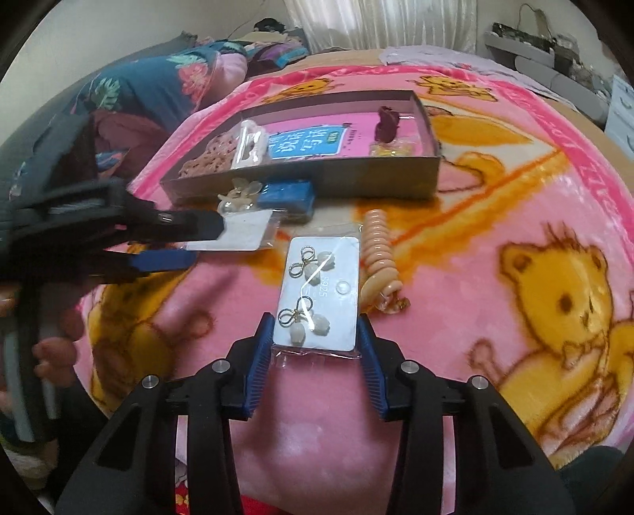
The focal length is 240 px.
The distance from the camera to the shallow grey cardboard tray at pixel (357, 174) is 17.9 centimeters.
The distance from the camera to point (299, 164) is 18.2 centimeters.
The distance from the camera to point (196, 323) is 14.7 centimeters.
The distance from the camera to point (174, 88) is 42.7 centimeters.
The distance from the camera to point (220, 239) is 17.6 centimeters.
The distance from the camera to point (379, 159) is 16.3 centimeters.
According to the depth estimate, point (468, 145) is 22.2 centimeters from the camera.
